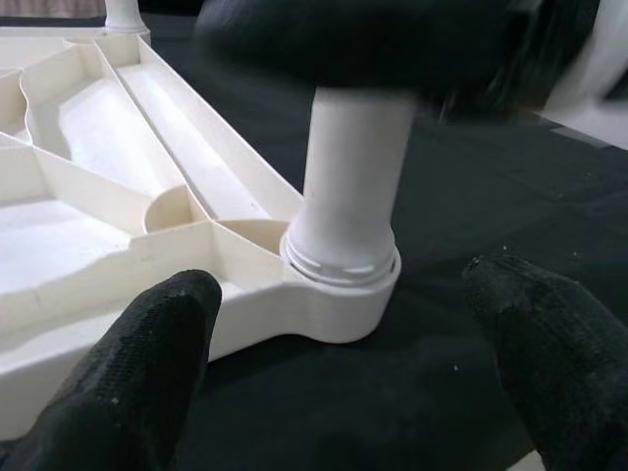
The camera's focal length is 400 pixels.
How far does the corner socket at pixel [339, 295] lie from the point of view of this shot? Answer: about 173 millimeters
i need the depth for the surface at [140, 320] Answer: about 71 millimeters
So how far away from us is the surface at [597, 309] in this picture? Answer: about 69 millimeters
